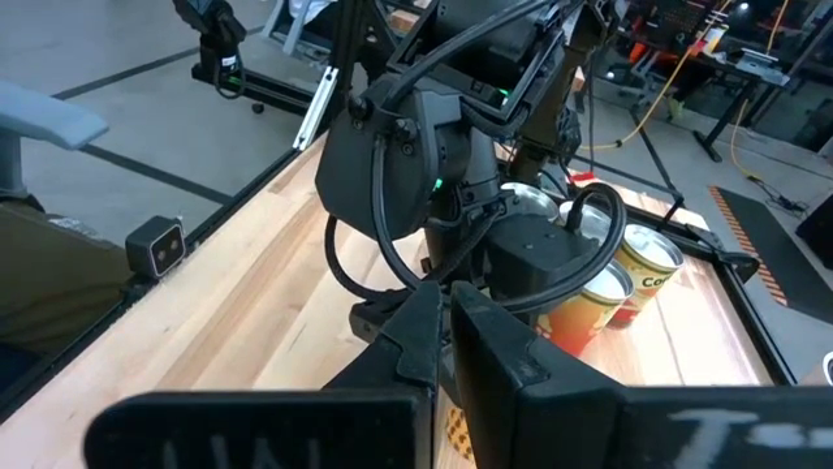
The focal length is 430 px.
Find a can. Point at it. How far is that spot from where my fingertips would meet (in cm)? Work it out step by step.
Where the fingertips would meet: pixel (455, 304), depth ≈ 10.9 cm
Can: pixel (648, 255), depth ≈ 43.0 cm
Ahead = object depth − fingertip depth = 43.0 − 10.9 = 32.1 cm
Right of the fingertips ≈ 22.9 cm
Down from the fingertips ≈ 0.6 cm
Total distance = √(ahead² + right² + down²) = √(32.1² + 22.9² + 0.6²) = 39.4 cm
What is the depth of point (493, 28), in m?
0.209
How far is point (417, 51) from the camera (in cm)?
24.5
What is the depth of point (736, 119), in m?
4.015
